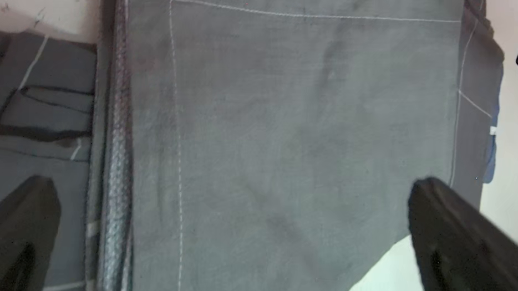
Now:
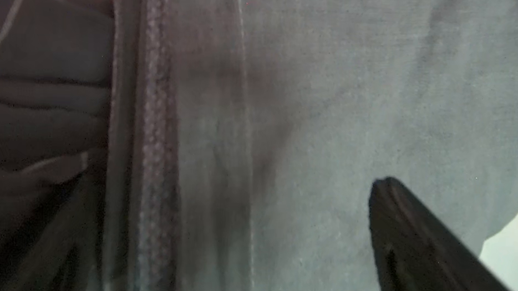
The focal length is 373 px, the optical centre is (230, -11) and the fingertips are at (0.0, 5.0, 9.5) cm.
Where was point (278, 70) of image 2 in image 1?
[200, 85]
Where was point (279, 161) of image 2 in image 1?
[201, 144]
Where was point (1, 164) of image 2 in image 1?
[31, 135]
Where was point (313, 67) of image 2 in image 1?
[228, 86]
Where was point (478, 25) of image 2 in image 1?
[365, 60]
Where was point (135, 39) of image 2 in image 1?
[109, 66]
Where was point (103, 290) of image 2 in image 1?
[87, 227]
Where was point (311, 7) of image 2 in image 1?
[227, 46]
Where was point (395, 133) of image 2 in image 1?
[299, 138]
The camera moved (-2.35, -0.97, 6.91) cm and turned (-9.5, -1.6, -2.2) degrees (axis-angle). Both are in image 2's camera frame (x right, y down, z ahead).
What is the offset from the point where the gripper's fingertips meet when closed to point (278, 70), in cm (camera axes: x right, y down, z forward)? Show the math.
Same point in image 1: (200, 85)
Lens distortion: small
Corrected for the turn = (200, 85) rotated by (9.5, 1.6, 2.2) degrees = (209, 20)
Shift in x = 209 − 278 = -69 px
Pixels from centre = 209 − 230 = -21 px
Depth = (focal length × move right − pixels from centre × move ahead) ÷ shift = (373 × (-2.35) − (-21) × 6.91) ÷ (-69) = (-876.55 − (-145.11)) ÷ (-69) = -731.44 ÷ (-69) = 10.6 cm
Right of the camera = (x − centre x) × depth ÷ focal length = (278 − 230) × 10.6 ÷ 373 = 1.4 cm
Down from the camera = (y − centre y) × depth ÷ focal length = (70 − (-11)) × 10.6 ÷ 373 = 2.3 cm
From the fingertips = (right, down, depth) − fingertips = (1.4, 2.3, 10.6) − (0.0, 5.0, 9.5) = (1.4, -2.7, 1.1) cm
Between the fingers? no
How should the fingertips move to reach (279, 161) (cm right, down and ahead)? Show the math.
Same point in image 1: (201, 144)
Lens distortion: small
Corrected for the turn = (201, 144) rotated by (9.5, 1.6, 2.2) degrees = (208, 74)
Shift in y = 74 − 161 = -87 px
Pixels from centre = 74 − (-11) = 85 px
Depth = (focal length × move down − pixels from centre × move ahead) ÷ shift = (373 × (-0.97) − 85 × 6.91) ÷ (-87) = (-361.81 − 587.35) ÷ (-87) = -949.16 ÷ (-87) = 10.9 cm
Right of the camera ≈ 1.4 cm
Down from the camera ≈ 4.7 cm
From the fingertips = (right, down, depth) − fingertips = (1.4, 4.7, 10.9) − (0.0, 5.0, 9.5) = (1.4, -0.3, 1.4) cm
Between the fingers? maybe
